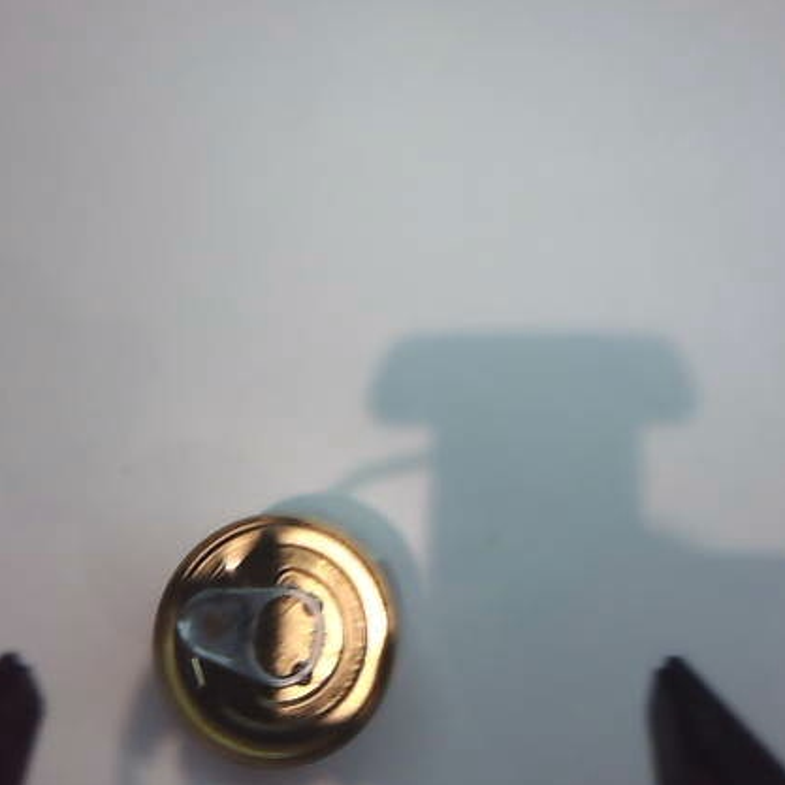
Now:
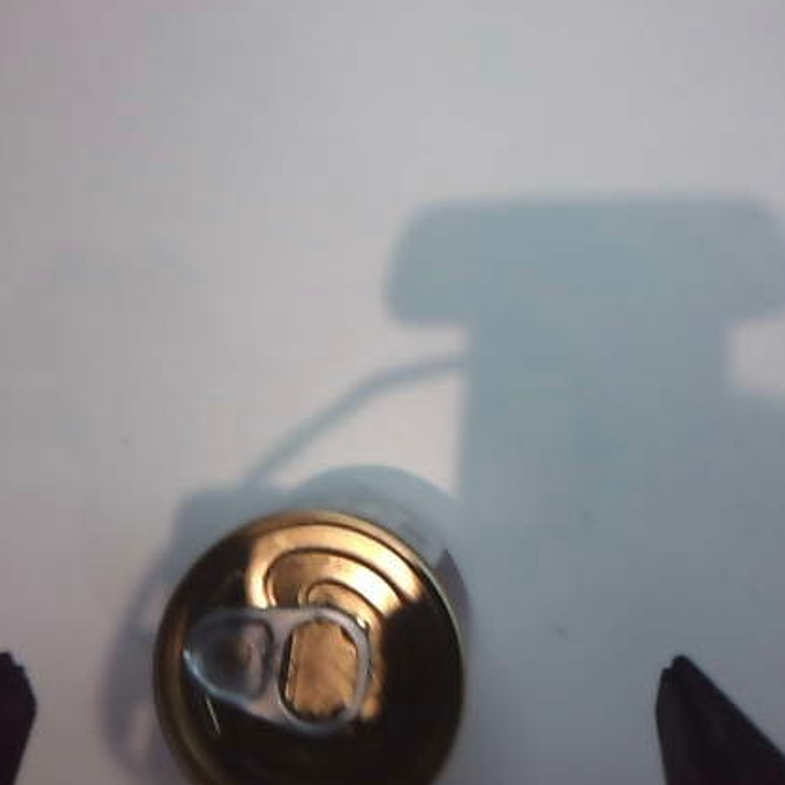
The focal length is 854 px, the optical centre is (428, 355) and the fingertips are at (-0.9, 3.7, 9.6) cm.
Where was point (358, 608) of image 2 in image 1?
[317, 590]
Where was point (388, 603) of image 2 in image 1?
[340, 587]
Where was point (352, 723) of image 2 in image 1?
[306, 678]
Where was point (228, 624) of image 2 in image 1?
[214, 598]
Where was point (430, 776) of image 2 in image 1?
[362, 723]
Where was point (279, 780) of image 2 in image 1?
[246, 722]
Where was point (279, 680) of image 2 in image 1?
[252, 642]
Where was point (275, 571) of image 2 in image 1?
[254, 560]
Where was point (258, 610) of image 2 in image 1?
[239, 589]
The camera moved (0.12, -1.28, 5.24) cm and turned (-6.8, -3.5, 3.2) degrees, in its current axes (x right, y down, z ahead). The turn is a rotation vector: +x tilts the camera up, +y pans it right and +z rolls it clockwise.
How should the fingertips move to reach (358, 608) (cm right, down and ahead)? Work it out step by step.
Same point in image 1: (317, 590)
Lens distortion: small
Without the rotation = (317, 590) rotated by (6.8, 3.5, -3.2) degrees = (382, 487)
Parallax in y = 487 - 608 = -121 px
Pixels from centre = 487 - 355 = 132 px
Depth = (focal length * move down - pixels from centre * move ahead) / parallax = (854 * (-1.28) - 132 * 5.24) / (-121) = (-1093.12 - 691.68) / (-121) = -1784.8 / (-121) = 14.8 cm
Right of the camera = (x - centre x) * depth / focal length = (358 - 428) * 14.8 / 854 = -1.2 cm
Down from the camera = (y - centre y) * depth / focal length = (608 - 355) * 14.8 / 854 = 4.4 cm
From the fingertips = (right, down, depth) - fingertips = (-1.2, 4.4, 14.8) - (-0.9, 3.7, 9.6) = (-0.3, 0.7, 5.2) cm
Is that point where the fingertips would close? no
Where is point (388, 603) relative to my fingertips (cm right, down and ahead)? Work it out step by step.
Same point in image 1: (340, 587)
Lens distortion: small
Without the rotation = (340, 587) rotated by (6.8, 3.5, -3.2) degrees = (404, 483)
Parallax in y = 483 - 603 = -120 px
Pixels from centre = 483 - 355 = 128 px
Depth = (focal length * move down - pixels from centre * move ahead) / parallax = (854 * (-1.28) - 128 * 5.24) / (-120) = (-1093.12 - 670.72) / (-120) = -1763.84 / (-120) = 14.7 cm
Right of the camera = (x - centre x) * depth / focal length = (388 - 428) * 14.7 / 854 = -0.7 cm
Down from the camera = (y - centre y) * depth / focal length = (603 - 355) * 14.7 / 854 = 4.3 cm
From the fingertips = (right, down, depth) - fingertips = (-0.7, 4.3, 14.7) - (-0.9, 3.7, 9.6) = (0.2, 0.6, 5.1) cm
Is that point where the fingertips would close? no
